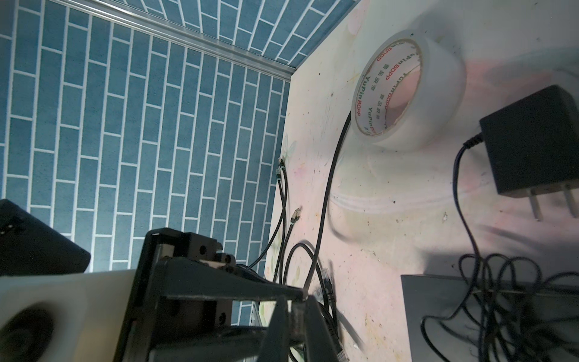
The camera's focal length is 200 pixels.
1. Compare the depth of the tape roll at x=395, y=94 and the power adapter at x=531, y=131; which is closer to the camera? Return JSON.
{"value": "power adapter"}
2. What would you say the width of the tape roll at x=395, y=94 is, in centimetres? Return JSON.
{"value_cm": 9.7}
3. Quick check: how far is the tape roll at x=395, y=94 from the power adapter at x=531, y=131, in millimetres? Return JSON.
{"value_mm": 142}
